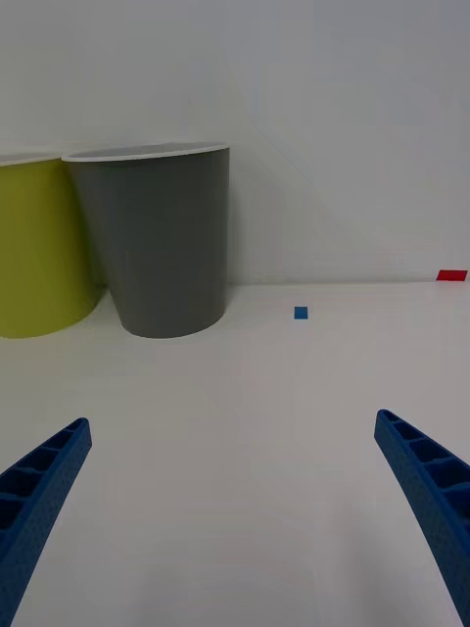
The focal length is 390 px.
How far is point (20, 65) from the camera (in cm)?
53.4
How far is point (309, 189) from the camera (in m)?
0.58
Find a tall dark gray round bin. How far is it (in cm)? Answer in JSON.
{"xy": [161, 233], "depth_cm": 43.8}
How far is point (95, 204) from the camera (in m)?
0.43
